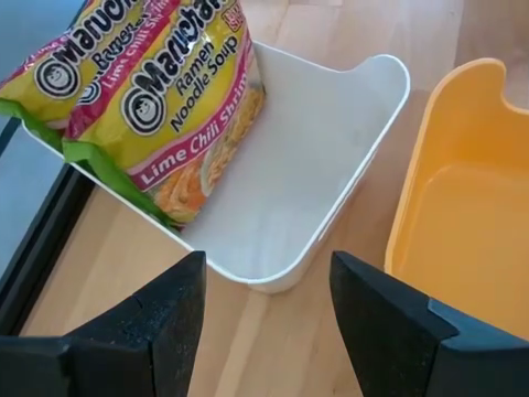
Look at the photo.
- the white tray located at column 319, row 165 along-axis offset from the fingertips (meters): 0.143
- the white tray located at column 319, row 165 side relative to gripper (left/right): right
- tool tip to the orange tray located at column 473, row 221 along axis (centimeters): 9.8
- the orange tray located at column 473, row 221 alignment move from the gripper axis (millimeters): right by 132 / down by 27
